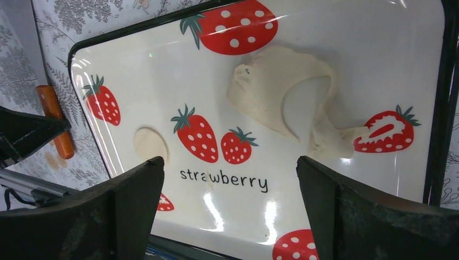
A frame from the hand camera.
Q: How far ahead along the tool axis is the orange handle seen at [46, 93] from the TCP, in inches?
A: ~6.7 in.
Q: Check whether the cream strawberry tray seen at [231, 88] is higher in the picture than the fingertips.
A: Yes.
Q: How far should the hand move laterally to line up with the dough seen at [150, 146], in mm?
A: Left by 96 mm.
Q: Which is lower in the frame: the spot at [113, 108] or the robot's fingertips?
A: The robot's fingertips.
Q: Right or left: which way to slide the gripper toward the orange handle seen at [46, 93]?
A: Left.
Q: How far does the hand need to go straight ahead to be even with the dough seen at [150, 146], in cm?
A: ~8.5 cm.
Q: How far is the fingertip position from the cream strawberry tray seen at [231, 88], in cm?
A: ~7.8 cm.
